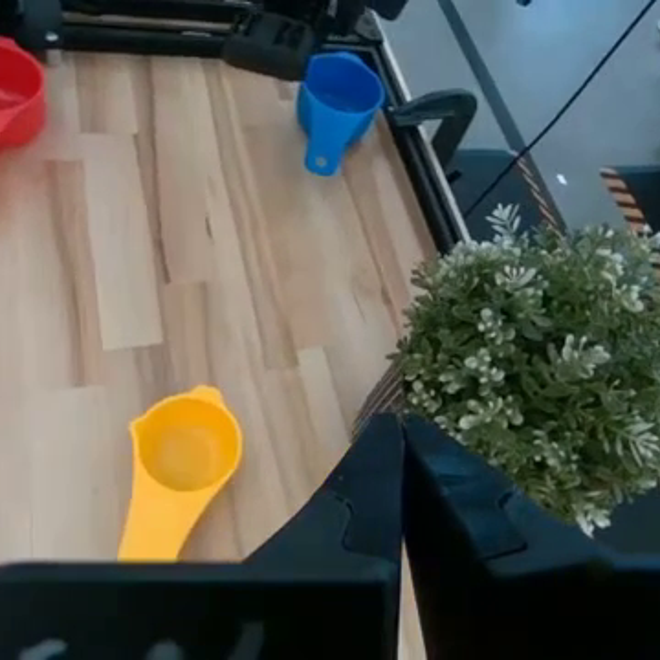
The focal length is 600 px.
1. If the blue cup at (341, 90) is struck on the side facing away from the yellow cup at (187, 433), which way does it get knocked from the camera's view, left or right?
left
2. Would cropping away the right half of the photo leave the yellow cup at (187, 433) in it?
yes
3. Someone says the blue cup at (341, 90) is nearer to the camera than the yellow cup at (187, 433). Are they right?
no
